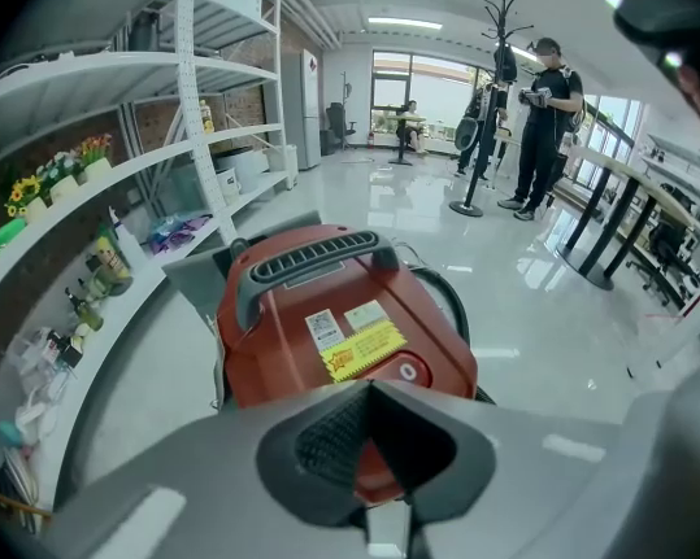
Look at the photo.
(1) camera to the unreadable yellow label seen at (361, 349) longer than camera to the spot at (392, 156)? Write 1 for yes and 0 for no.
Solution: 0
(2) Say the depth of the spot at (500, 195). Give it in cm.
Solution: ~181.5 centimetres.
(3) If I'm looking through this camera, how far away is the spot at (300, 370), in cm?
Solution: ~11.7 centimetres.
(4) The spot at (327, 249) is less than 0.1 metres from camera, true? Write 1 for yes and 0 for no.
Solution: 0
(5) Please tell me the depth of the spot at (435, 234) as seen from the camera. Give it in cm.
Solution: ~103.6 centimetres.
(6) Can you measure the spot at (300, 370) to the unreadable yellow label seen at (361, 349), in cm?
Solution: ~4.2 centimetres.
